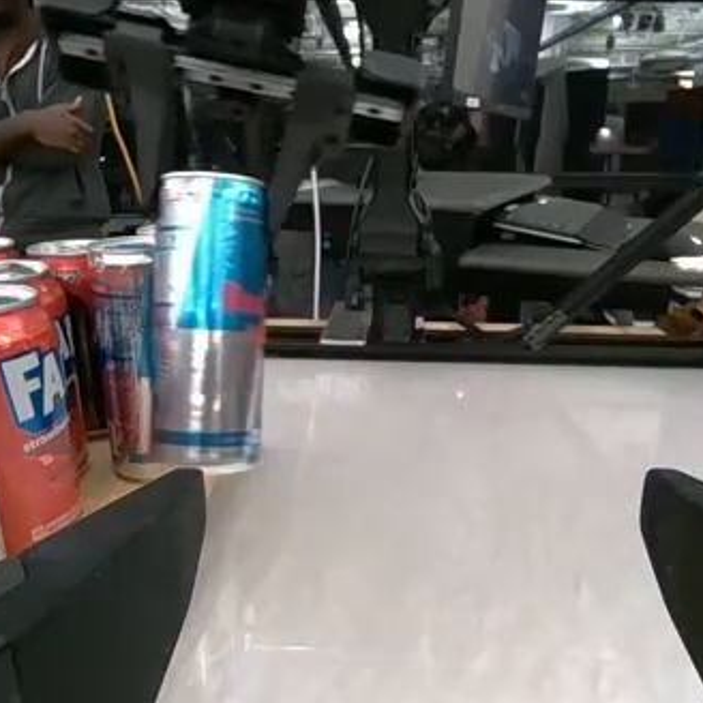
Looking through the camera, the red cans at pixel (22, 404) is about 29.7 centimeters away.
The off-center distance of the red cans at pixel (22, 404) from the gripper centerline is 15.4 centimeters left.
